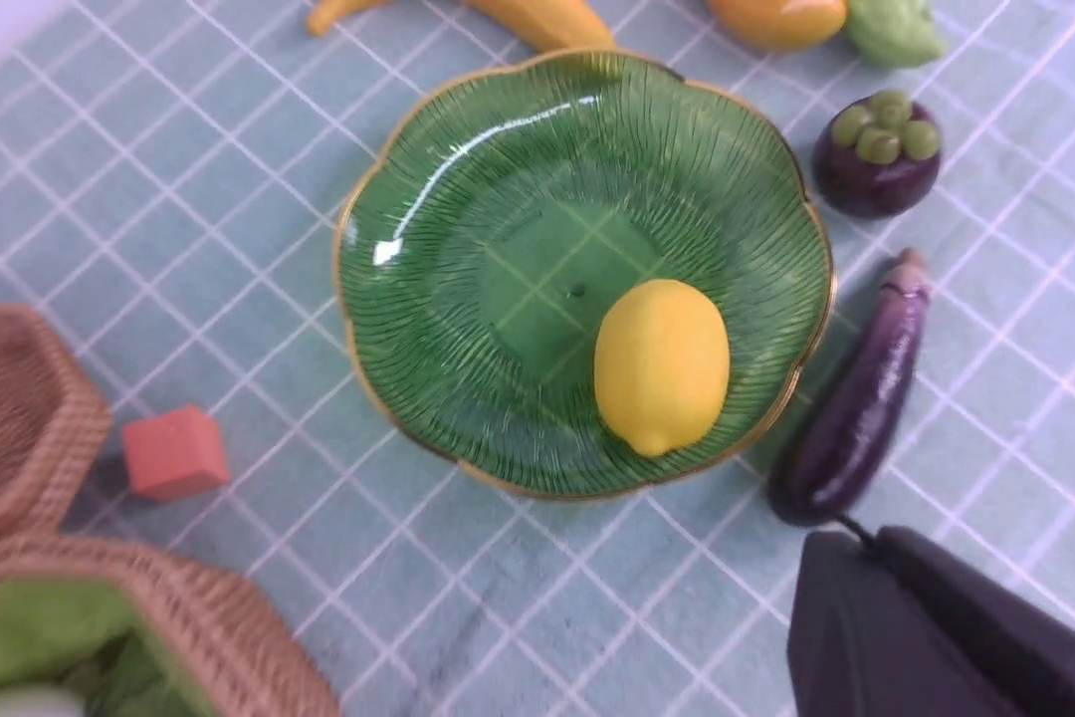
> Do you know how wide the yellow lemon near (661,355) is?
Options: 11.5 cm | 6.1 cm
6.1 cm
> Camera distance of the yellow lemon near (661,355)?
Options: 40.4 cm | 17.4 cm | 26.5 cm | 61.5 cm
40.4 cm
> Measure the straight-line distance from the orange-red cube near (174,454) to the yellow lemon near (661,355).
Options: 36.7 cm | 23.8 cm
23.8 cm
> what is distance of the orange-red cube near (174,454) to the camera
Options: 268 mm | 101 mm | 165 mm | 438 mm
438 mm
